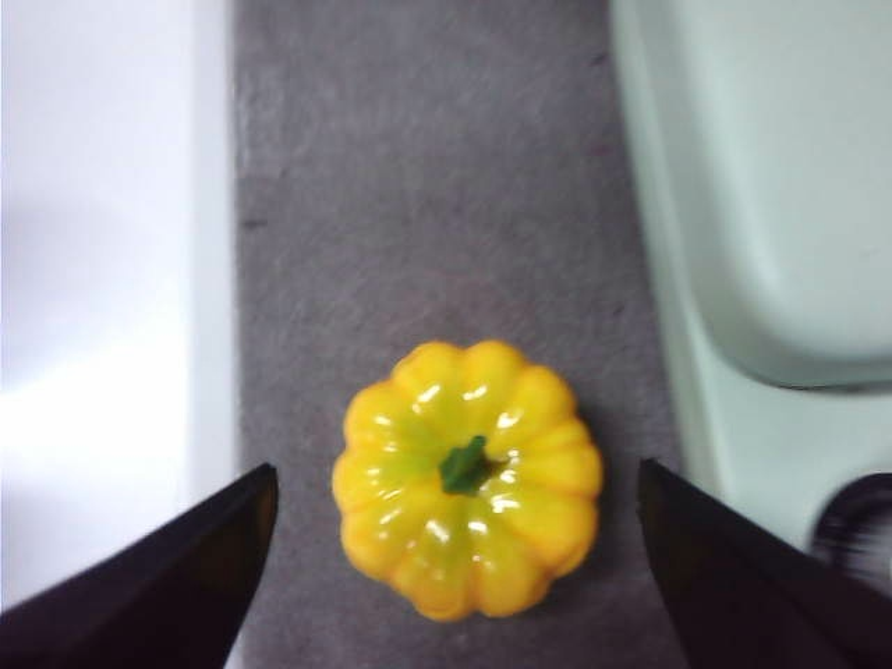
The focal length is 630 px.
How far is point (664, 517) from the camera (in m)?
0.11
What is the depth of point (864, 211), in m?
0.15
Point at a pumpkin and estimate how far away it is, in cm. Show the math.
Pixel: (468, 477)
Edge pixels: (333, 483), (601, 477)
Apparent size = √((601 - 333)² + (483 - 477)²) = 268 px
Real size ≈ 7.4 cm
Depth = focal length × real size / apparent size = 630 × 7.4 / 268 = 17.4 cm
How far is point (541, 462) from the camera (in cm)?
17.0
